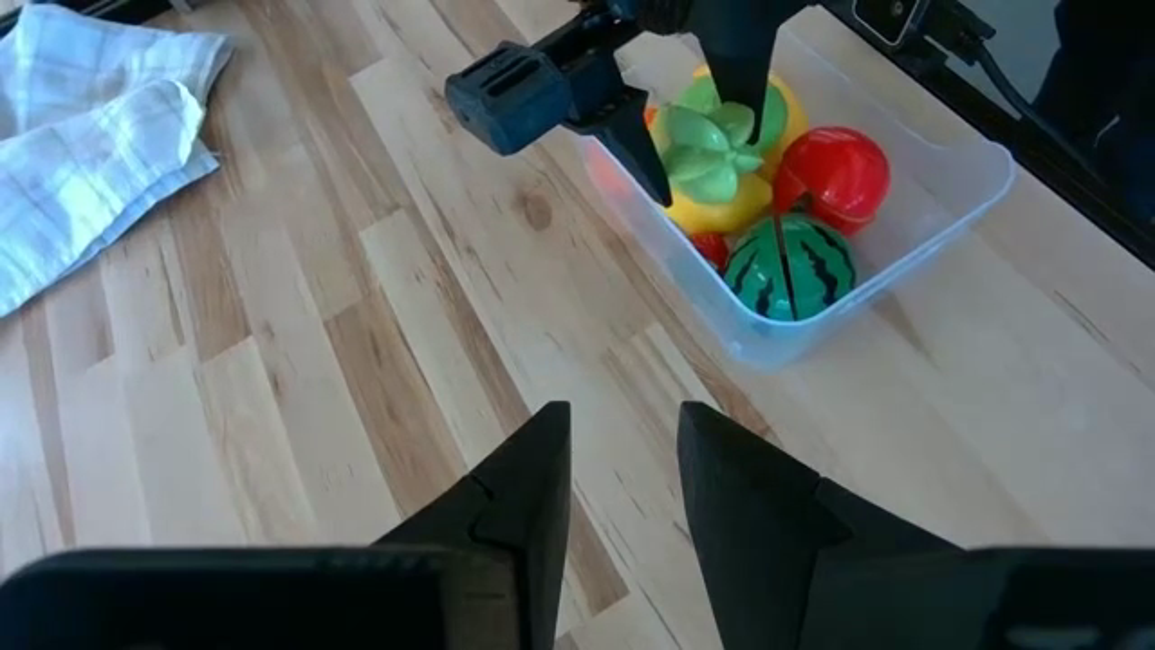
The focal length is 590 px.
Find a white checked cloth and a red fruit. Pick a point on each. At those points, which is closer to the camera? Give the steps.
White checked cloth: pixel (105, 82), depth: about 47.1 cm
Red fruit: pixel (836, 168), depth: about 29.6 cm
Depths: 29.6 < 47.1
Closer to the camera: red fruit
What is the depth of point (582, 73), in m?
0.212
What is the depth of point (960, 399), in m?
0.291
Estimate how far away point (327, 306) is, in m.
0.370
